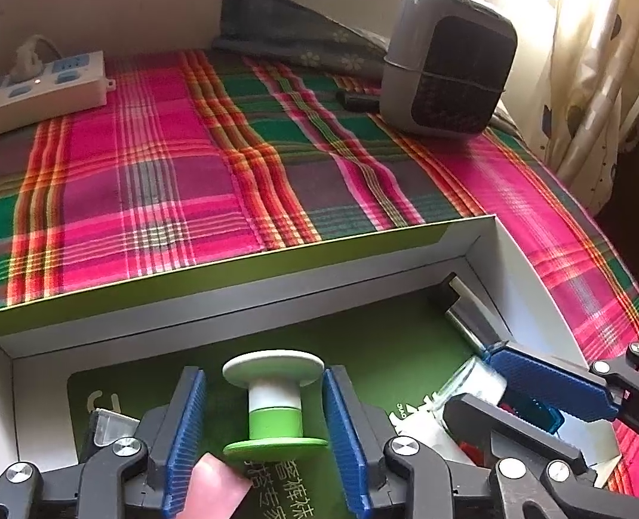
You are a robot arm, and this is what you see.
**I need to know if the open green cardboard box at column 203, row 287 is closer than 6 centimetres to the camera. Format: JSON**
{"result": false}

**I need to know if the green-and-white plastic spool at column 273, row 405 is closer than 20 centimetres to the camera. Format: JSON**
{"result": true}

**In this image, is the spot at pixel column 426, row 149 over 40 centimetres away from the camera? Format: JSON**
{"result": false}

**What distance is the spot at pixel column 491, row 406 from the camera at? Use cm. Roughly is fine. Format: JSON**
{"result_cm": 10}

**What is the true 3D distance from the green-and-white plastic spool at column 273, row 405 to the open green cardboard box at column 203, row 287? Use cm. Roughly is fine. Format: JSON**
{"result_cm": 5}

